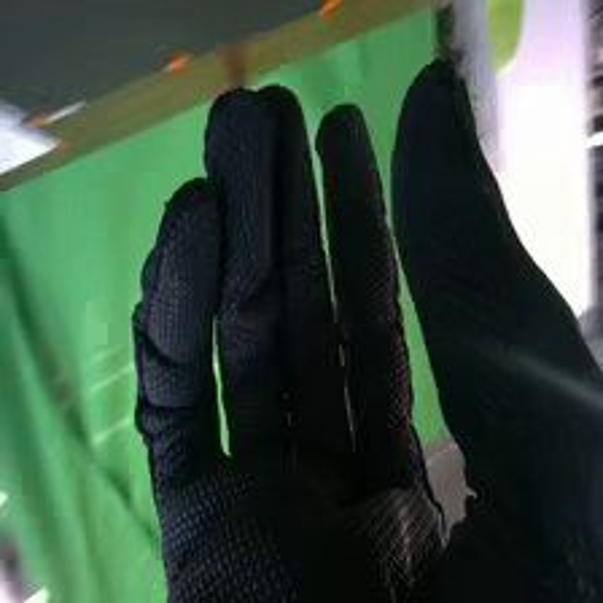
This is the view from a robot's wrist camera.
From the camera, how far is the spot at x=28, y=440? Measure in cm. roughly 110.1 cm
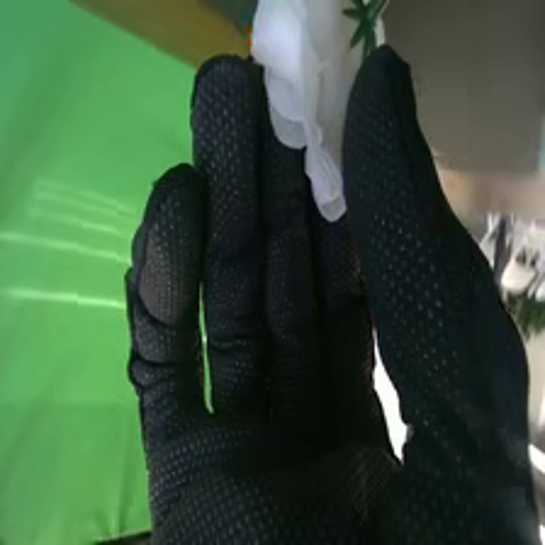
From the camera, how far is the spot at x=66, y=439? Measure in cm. roughly 106.2 cm
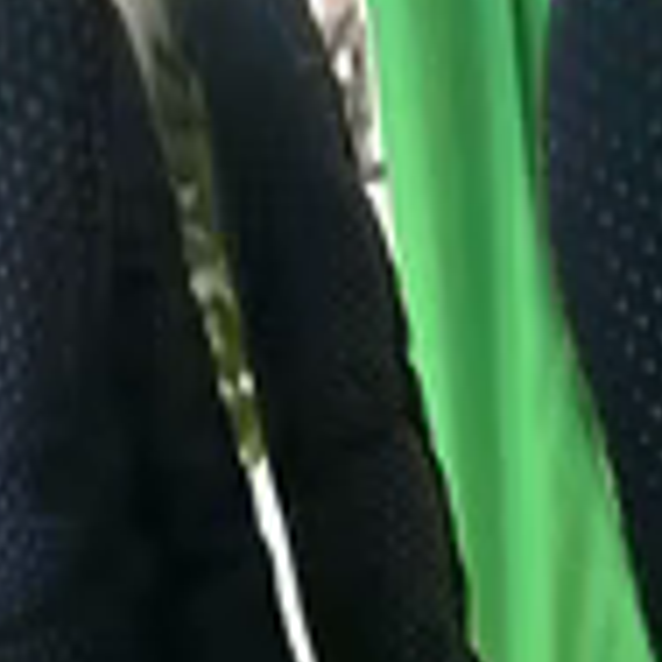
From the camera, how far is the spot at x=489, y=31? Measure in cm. roughly 139.0 cm
